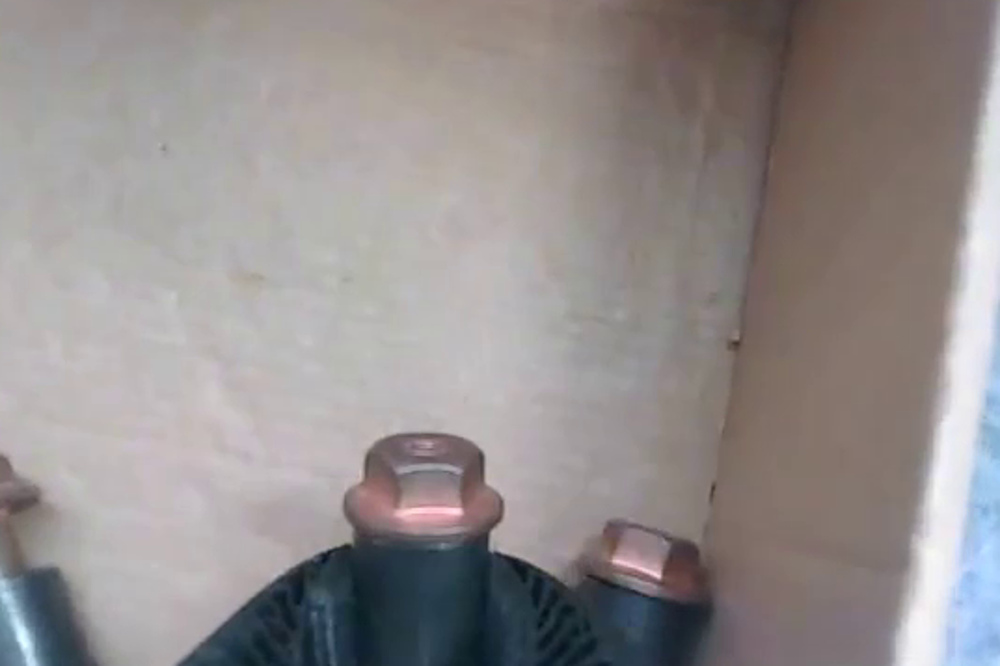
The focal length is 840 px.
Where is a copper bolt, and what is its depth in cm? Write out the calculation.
Position in the image: (643, 559)
Edges: (592, 543), (706, 579)
Apparent size = √((706 - 592)² + (579 - 543)²) = 120 px
Real size ≈ 2.1 cm
Distance from the camera = focal length · real size / apparent size = 840 · 2.1 / 120 = 14.7 cm
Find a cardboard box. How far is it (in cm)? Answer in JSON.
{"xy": [244, 224], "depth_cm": 16.4}
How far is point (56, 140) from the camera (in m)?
0.165
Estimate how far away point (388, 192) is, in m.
0.164
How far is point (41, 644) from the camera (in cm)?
14.7
